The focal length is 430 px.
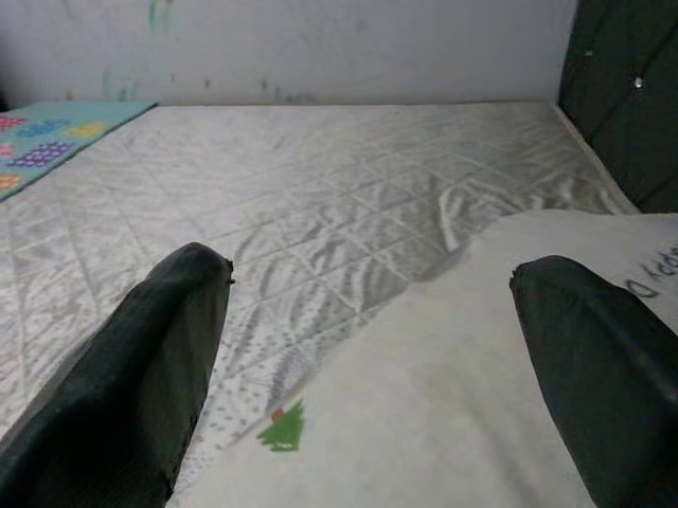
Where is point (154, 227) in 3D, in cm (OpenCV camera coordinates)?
(-32.2, -4.6, 75.0)

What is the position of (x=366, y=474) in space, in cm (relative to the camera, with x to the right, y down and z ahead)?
(1.5, 12.1, 23.5)

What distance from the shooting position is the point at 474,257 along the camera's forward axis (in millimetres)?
403

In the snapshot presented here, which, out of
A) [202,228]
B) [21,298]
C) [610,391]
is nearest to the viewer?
[610,391]

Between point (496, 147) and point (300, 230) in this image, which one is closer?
point (300, 230)

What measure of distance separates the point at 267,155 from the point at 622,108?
690 millimetres

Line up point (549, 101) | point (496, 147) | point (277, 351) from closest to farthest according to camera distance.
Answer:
1. point (277, 351)
2. point (496, 147)
3. point (549, 101)

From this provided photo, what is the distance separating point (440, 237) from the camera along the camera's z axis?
66.7 cm

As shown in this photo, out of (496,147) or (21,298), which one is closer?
(21,298)

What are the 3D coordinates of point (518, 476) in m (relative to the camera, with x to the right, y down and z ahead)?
(0.090, 0.112, 0.217)

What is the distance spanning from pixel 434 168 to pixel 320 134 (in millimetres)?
323

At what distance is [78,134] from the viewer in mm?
1147

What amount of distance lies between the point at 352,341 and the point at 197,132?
3.039 feet

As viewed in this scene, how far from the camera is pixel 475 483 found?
21.8cm

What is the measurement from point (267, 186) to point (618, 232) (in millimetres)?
607

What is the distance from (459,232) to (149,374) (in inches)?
25.82

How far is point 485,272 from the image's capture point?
1.198 ft

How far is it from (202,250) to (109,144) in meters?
1.18

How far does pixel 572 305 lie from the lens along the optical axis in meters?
0.08

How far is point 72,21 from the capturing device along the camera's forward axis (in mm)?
1259

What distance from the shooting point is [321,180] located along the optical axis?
845mm

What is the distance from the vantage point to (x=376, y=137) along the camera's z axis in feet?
3.28
